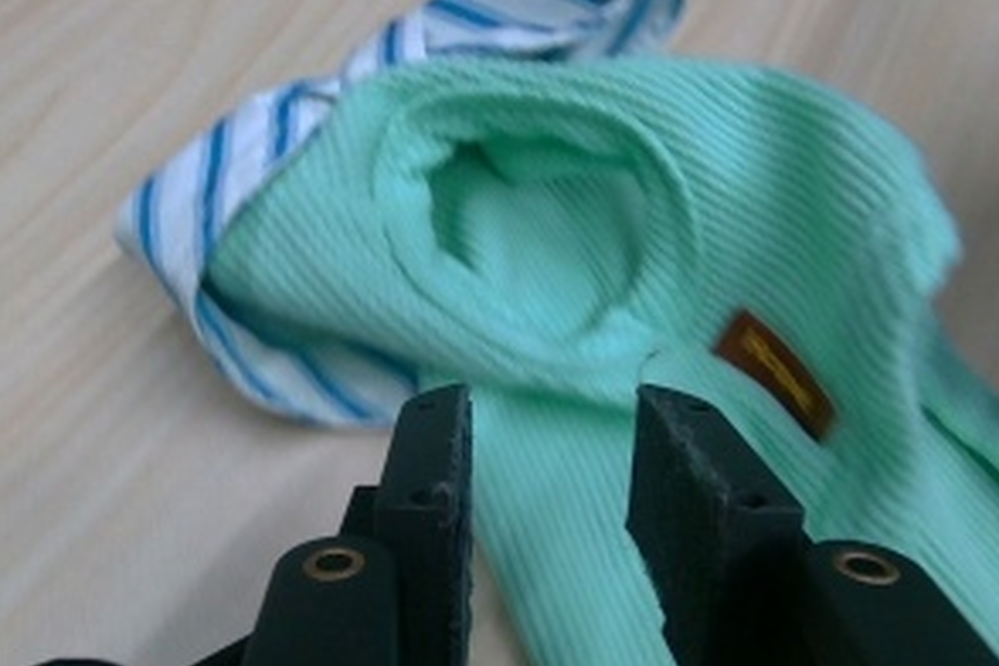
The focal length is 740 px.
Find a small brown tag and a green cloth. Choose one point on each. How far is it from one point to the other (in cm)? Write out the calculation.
Small brown tag: at (752, 348), depth ≈ 16.1 cm
Green cloth: at (528, 222), depth ≈ 16.9 cm
Difference in the image plane ≈ 5.7 cm
Depth difference = 16.9 - 16.1 = 0.8 cm
Distance = sqrt(difference in the image plane^2 + depth difference^2) = sqrt(5.7^2 + 0.8^2) = 5.8 cm
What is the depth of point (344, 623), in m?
0.062
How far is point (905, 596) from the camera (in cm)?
6.6
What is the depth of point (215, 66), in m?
0.197
